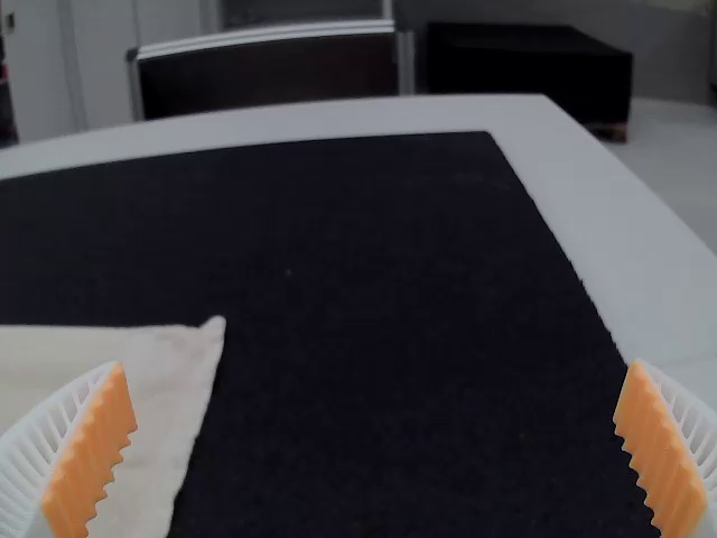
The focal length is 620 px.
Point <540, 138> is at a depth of 0.88m.
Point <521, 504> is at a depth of 0.31m.
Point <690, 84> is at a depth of 3.88m.
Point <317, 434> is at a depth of 0.37m.
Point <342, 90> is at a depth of 1.61m.
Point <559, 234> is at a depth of 0.60m.
